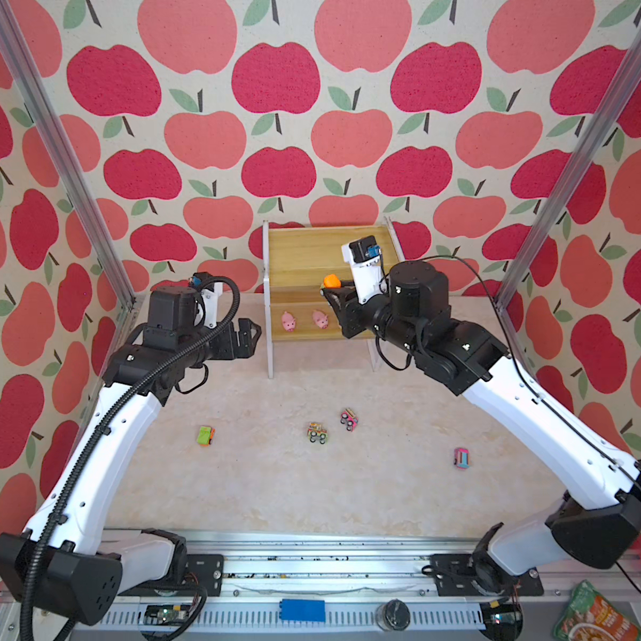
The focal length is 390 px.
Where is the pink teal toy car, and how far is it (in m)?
(462, 459), 0.875 m
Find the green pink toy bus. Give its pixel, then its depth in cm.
(315, 433), 91.5 cm
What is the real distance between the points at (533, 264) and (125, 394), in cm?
115.4
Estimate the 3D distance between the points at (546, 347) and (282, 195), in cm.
78.0
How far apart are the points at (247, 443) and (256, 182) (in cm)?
64.9
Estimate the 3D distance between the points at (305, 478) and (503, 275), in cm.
86.1
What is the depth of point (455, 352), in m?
0.467
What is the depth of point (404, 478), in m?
0.873
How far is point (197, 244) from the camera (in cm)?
113.2
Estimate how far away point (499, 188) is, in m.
0.998
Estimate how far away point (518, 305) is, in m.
1.170
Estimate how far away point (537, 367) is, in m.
1.101
